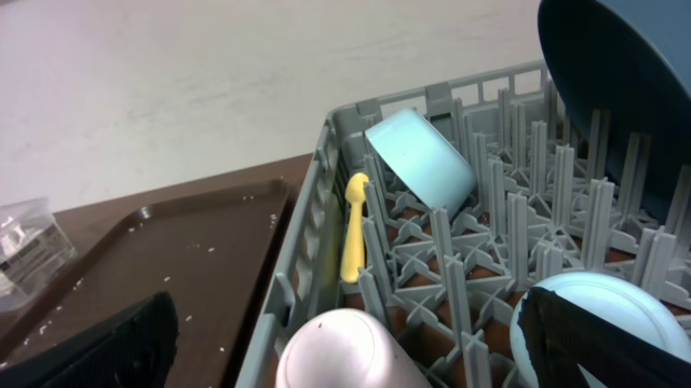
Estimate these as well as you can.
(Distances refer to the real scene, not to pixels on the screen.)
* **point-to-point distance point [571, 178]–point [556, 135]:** 0.18 m
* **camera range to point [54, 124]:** 0.63 m
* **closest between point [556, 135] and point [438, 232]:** point [438, 232]
